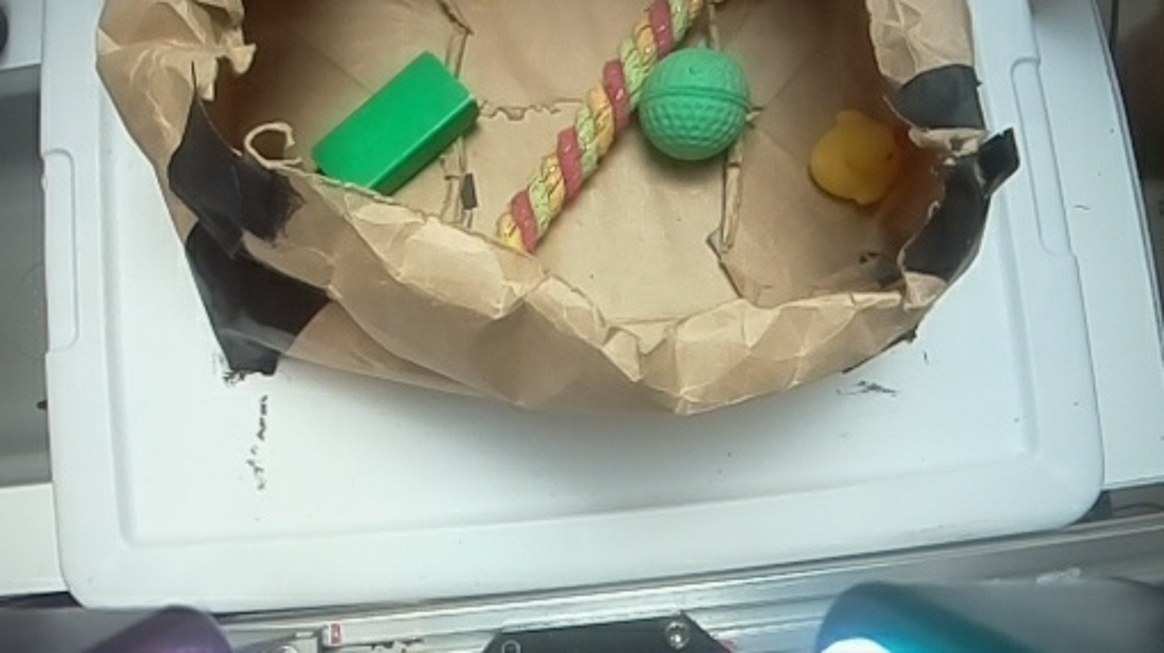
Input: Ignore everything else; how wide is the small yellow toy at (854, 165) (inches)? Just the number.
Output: 1.3
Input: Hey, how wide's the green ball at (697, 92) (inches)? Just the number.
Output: 1.6
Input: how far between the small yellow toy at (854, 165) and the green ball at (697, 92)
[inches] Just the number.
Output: 2.7
